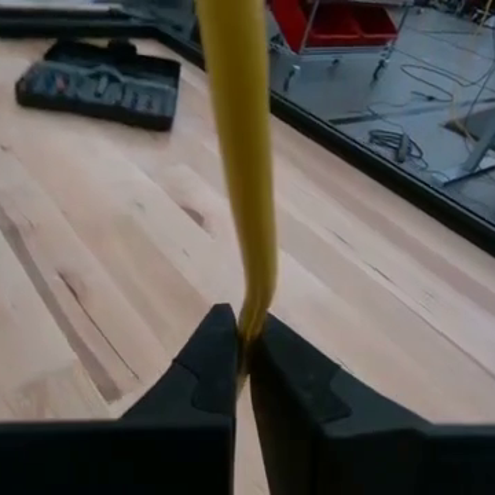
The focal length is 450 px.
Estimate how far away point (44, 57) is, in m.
0.507
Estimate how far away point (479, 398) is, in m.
0.267
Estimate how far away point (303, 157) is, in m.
0.474
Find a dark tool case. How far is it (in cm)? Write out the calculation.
Location: (109, 83)
Edges: (32, 65), (178, 92)
Span in pixels = sqrt((178 - 32)^2 + (92 - 65)^2) = 148 px
Real span: about 15.6 cm
Distance from the camera = focal length * real span / span in pixels = 450 * 15.6 / 148 = 47.4 cm
